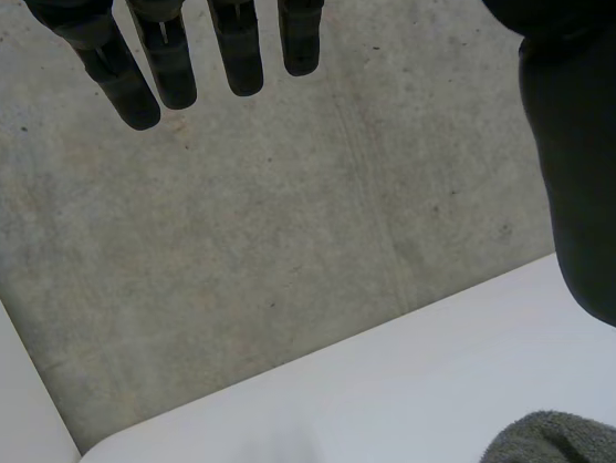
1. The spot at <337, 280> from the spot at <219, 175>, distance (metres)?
0.251 metres.
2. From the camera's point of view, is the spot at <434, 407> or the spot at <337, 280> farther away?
The spot at <337, 280>.
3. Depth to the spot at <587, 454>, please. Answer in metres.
0.279 metres.
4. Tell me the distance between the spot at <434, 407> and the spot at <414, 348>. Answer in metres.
0.126 metres.
